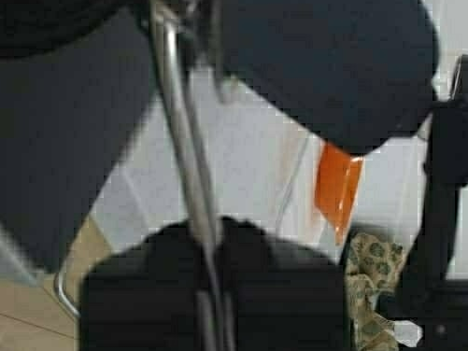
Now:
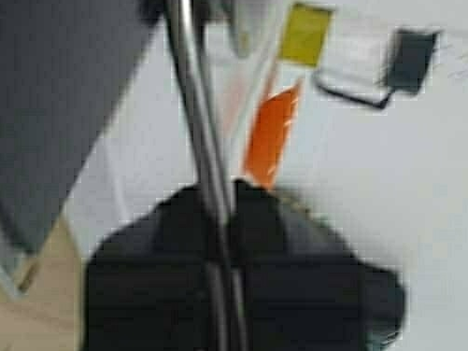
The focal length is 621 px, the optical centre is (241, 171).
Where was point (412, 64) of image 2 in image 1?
out of view
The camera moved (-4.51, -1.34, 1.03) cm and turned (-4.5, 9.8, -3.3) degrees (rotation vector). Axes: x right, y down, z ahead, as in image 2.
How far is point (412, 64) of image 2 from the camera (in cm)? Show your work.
Same point in image 1: out of view, so can't triangulate
Depth by eye ≈ 74.8 cm
